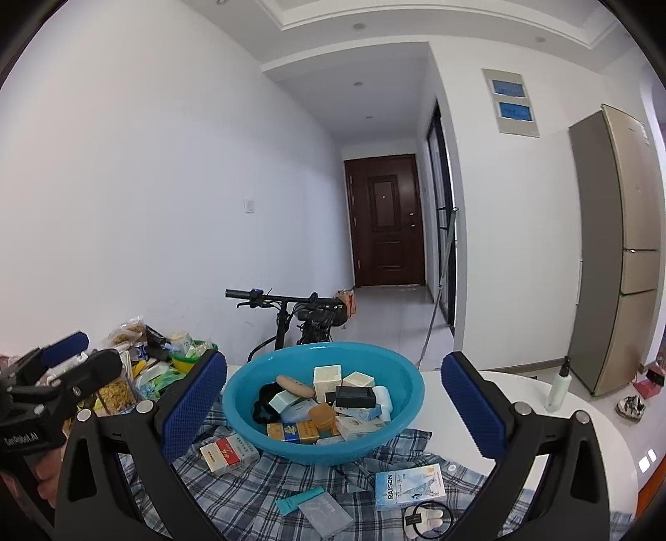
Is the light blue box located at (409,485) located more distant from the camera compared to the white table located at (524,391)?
nope
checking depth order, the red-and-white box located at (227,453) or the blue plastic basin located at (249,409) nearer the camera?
the red-and-white box
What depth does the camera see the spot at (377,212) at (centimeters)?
about 408.4 cm
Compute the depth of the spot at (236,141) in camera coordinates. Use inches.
about 50.1 in
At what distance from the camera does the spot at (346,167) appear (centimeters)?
about 404.3 cm
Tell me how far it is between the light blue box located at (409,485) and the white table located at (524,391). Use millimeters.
about 357 mm
